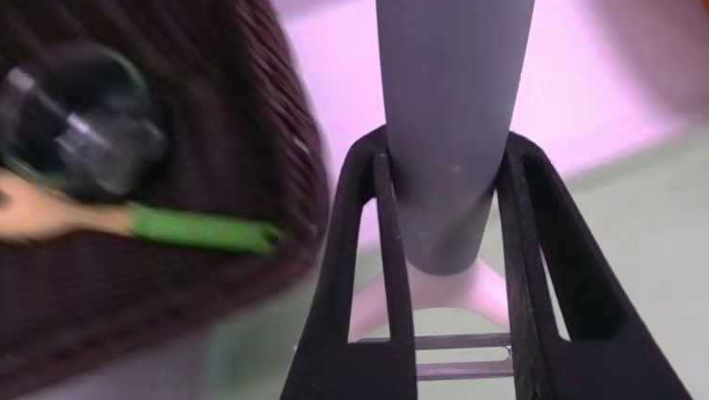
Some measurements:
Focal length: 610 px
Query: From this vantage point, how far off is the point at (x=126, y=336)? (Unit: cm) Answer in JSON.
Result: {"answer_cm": 22.4}
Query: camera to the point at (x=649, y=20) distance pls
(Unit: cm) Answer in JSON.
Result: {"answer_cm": 34.0}
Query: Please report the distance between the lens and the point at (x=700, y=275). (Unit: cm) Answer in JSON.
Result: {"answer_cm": 28.3}
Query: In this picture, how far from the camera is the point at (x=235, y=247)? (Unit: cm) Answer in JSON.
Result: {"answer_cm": 32.3}
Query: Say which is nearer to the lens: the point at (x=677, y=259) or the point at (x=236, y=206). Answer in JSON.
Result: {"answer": "point at (x=677, y=259)"}
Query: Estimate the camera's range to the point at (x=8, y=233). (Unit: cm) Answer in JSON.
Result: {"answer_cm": 32.8}
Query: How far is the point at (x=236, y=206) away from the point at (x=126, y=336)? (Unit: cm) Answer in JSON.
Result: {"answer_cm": 12.1}
